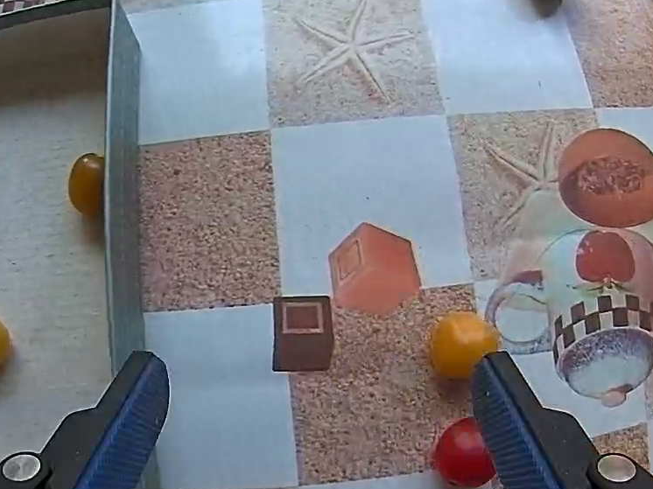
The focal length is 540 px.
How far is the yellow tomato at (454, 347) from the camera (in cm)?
17.2
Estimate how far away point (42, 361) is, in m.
0.170
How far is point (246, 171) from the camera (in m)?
0.193
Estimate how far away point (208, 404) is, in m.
0.173
